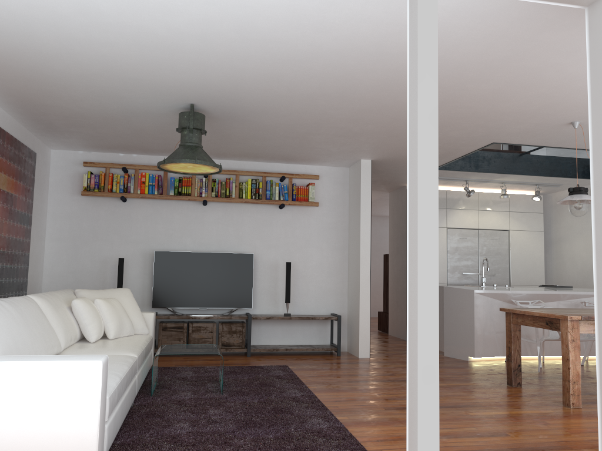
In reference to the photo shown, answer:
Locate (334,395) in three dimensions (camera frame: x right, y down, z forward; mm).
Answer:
(287, 1447, 4433)

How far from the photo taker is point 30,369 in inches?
93.9

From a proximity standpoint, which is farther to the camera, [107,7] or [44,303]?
[44,303]

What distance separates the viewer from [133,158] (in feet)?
21.9

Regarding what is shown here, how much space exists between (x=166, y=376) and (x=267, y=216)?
2644 mm

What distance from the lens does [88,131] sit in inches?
221

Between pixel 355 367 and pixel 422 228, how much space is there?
4.07 metres

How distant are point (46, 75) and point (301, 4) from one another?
2.27 meters

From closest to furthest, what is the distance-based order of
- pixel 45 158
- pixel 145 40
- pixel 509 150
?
pixel 145 40 < pixel 45 158 < pixel 509 150

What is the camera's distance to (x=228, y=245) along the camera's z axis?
6.82m

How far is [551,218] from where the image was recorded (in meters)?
9.01

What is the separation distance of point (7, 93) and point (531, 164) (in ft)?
21.6

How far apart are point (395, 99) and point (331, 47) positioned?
1148 millimetres

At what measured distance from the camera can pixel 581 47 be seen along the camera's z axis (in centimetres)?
333

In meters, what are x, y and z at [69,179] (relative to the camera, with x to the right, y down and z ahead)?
(-2.89, -0.57, 6.51)

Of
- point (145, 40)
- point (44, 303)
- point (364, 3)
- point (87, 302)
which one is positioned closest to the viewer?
point (364, 3)

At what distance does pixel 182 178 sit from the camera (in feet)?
21.8

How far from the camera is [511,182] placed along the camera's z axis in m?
8.01

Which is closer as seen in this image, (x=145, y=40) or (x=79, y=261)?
(x=145, y=40)

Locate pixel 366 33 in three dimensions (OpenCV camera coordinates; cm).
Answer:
(40, -118, 321)

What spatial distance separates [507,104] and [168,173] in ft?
13.7

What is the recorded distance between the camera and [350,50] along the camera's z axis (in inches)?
136

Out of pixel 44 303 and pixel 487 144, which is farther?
pixel 487 144
